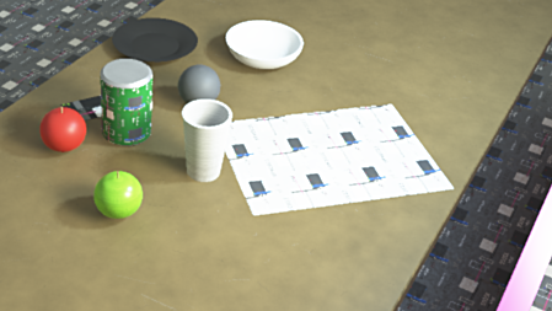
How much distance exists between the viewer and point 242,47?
56.27 inches

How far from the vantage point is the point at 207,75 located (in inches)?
49.13

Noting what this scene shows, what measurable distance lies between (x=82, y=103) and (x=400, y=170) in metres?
0.493

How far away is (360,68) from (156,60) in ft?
1.150

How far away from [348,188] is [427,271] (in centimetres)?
87.9

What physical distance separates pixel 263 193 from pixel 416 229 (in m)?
0.209

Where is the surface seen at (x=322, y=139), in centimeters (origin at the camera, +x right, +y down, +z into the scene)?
(7.0, -2.4, 125.5)

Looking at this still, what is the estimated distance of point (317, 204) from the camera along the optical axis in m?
1.136

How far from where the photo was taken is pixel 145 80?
3.732ft

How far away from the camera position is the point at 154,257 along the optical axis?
1022 millimetres

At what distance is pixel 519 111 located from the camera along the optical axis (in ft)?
8.410

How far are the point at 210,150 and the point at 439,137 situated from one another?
1.264 feet

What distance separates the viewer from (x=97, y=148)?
3.871 feet

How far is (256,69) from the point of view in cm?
139.2

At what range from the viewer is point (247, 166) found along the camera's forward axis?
3.886ft

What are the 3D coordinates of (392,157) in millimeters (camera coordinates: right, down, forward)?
(171, 4, 1238)

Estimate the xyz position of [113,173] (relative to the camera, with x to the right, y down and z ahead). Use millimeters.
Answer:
(-211, 24, 1052)
